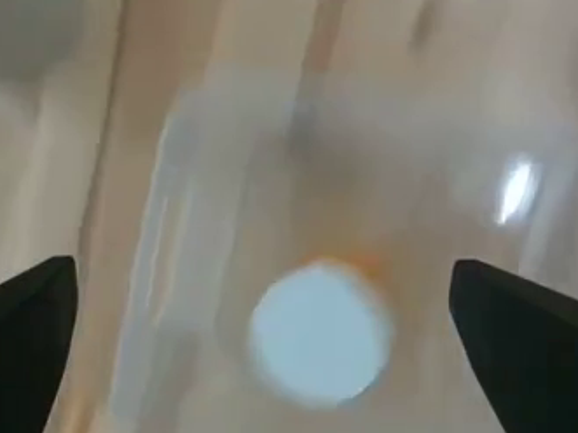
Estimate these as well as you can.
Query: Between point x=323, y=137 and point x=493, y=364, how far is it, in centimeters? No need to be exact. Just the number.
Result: 18
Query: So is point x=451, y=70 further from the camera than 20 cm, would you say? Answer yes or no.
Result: yes
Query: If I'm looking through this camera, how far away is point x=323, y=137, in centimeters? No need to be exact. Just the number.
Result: 27
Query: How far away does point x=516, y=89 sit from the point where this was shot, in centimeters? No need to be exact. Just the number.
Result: 26
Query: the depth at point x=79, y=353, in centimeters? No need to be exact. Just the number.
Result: 29
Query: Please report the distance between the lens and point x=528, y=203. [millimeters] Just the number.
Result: 256
